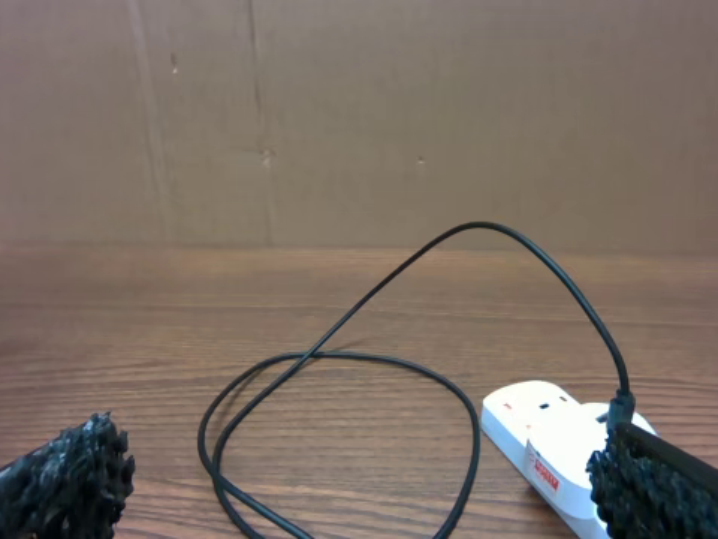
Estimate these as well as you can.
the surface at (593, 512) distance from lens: 24.5 cm
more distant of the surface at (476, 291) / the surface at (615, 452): The surface at (476, 291)
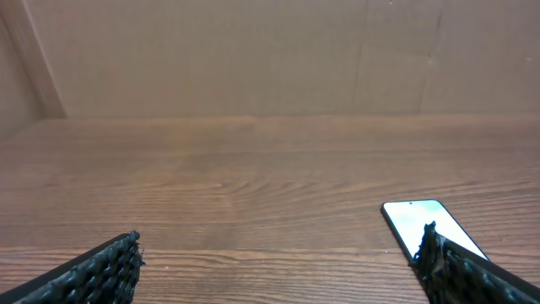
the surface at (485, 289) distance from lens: 6.6 cm
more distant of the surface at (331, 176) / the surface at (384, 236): The surface at (331, 176)
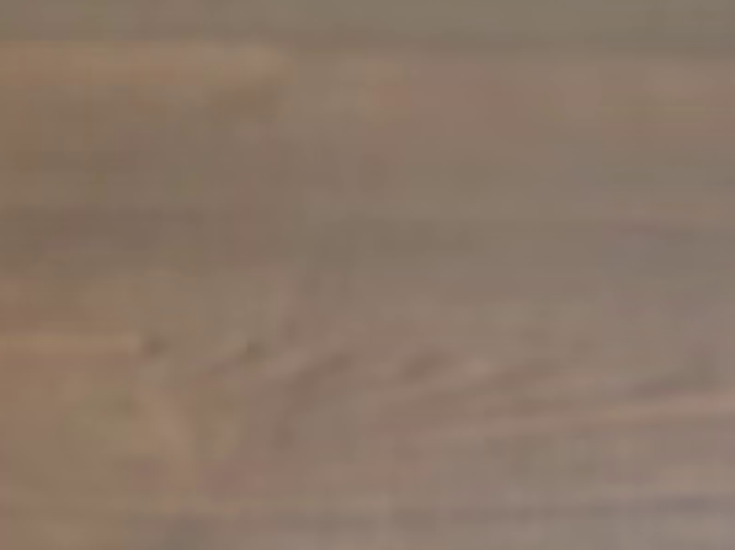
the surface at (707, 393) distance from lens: 41.0 cm
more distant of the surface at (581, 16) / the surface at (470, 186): The surface at (581, 16)
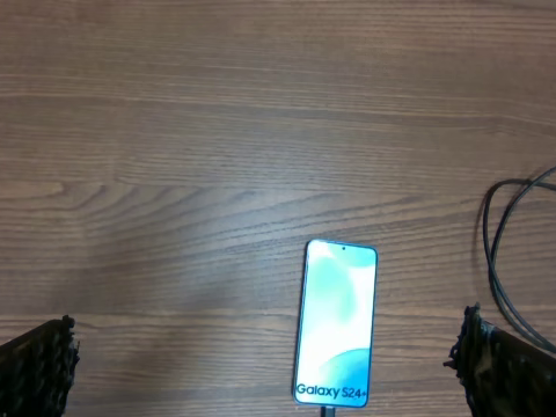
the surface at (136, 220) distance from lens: 35.9 cm
